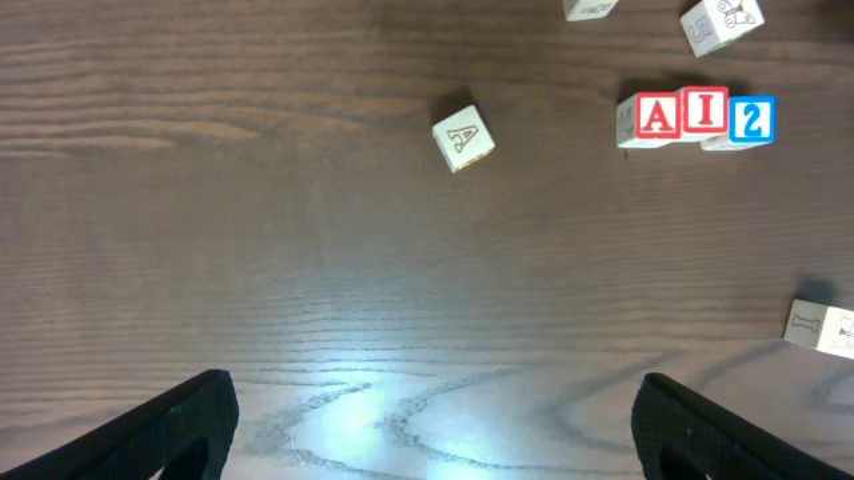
Determine the physical width of the white block near (461, 134). Tell me briefly.
Close to 1.2 inches.

Depth to the white block near (461, 134), please. Answer in a sentence.
I'd estimate 10.8 inches.

